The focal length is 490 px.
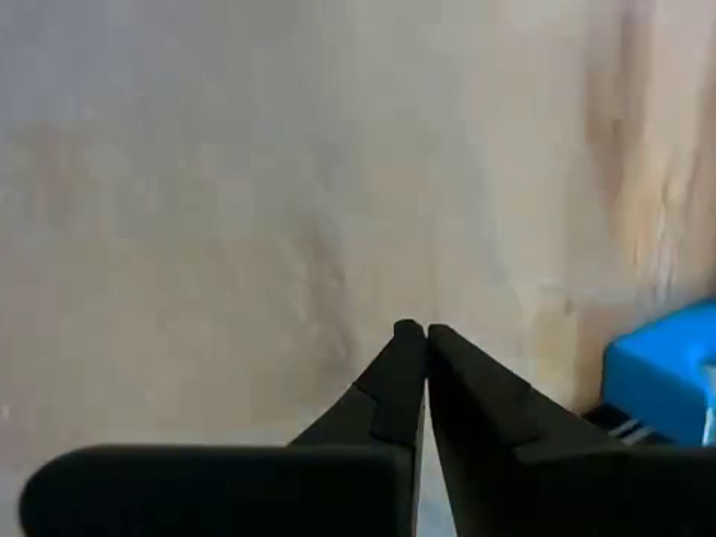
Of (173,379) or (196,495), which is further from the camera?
(173,379)

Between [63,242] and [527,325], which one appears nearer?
[63,242]

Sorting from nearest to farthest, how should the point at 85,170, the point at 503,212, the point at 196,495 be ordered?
the point at 196,495
the point at 85,170
the point at 503,212

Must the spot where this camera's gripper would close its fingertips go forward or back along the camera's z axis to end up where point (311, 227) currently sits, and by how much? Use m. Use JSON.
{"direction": "forward", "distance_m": 0.091}

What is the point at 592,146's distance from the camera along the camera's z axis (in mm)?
244

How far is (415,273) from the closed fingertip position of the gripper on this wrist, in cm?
11.8

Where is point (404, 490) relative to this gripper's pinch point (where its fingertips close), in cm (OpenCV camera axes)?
(-1.5, -0.1, -7.0)

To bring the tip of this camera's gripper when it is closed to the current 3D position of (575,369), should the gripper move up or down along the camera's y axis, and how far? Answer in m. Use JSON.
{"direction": "down", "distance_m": 0.044}

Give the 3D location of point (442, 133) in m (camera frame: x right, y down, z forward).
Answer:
(0.037, -0.059, 0.209)

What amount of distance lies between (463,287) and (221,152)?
12.8cm

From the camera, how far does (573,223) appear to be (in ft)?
0.83

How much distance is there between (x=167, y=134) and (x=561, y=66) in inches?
6.97

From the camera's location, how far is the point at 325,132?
7.48 inches

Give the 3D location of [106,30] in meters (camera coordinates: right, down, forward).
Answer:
(-0.078, -0.074, 0.155)

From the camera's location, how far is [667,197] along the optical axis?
0.28m

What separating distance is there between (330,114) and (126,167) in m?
0.07

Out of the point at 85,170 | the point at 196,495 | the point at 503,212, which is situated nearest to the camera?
the point at 196,495

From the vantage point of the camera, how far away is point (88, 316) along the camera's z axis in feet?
0.58

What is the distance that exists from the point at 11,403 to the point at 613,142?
0.955 ft

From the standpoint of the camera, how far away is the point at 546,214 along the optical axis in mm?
245

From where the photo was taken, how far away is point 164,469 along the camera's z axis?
0.04 meters

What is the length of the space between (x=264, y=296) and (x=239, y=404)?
0.05 m

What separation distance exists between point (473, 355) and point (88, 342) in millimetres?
151

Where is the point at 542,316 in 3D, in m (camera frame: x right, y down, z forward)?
(0.104, 0.027, 0.266)

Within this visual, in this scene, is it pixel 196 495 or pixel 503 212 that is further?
pixel 503 212

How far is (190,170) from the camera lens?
0.578 feet

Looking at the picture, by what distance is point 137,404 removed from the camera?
19.4 cm
